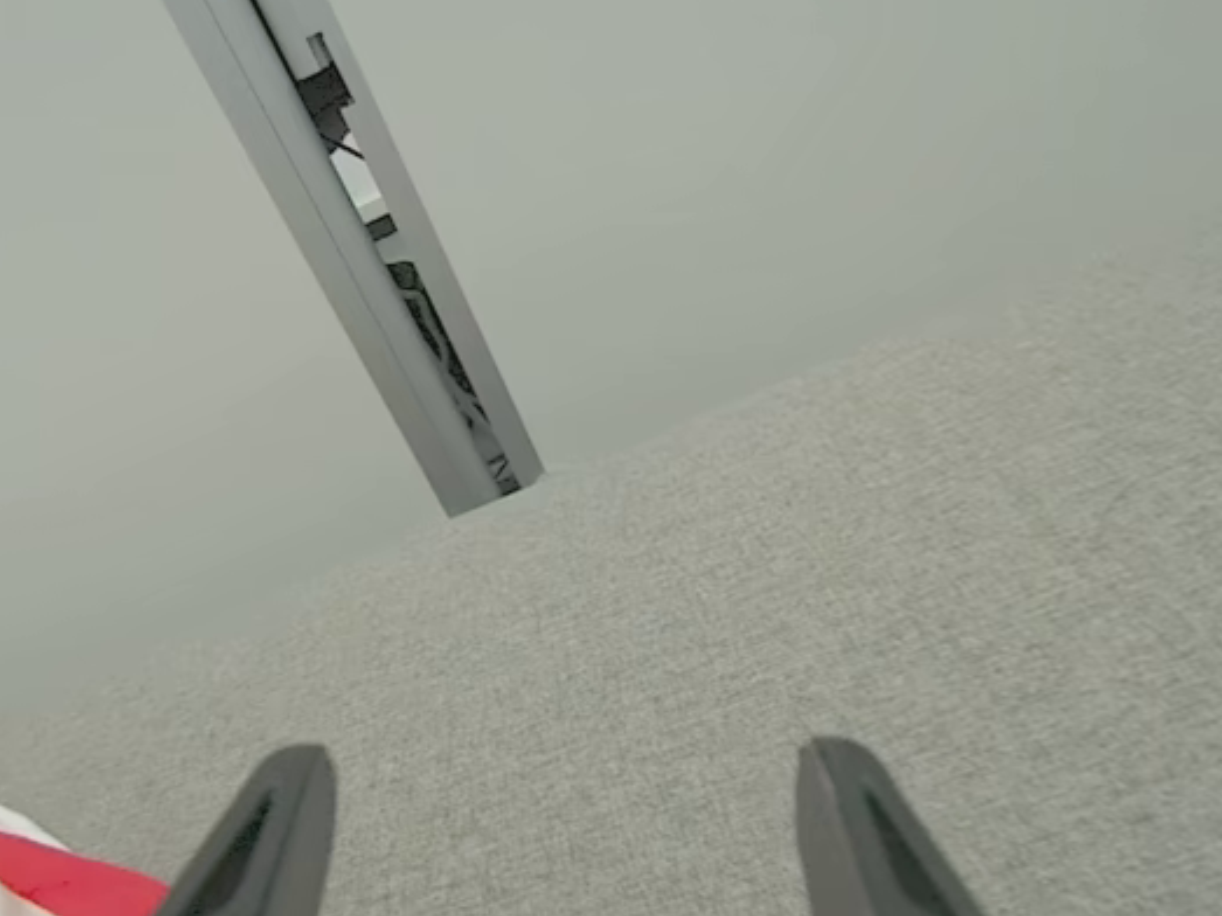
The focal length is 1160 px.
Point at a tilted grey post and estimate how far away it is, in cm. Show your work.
Position in the image: (290, 139)
Endpoints: (237, 135), (358, 70)
Span in the image = sqrt((358 - 237)**2 + (135 - 70)**2) = 137 px
Actual span ~ 6.7 cm
Distance from the camera = focal length * actual span / span in the image = 1160 * 6.7 / 137 = 56.7 cm
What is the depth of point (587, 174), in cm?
57.7
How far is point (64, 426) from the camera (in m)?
0.631
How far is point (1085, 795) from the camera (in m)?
0.187
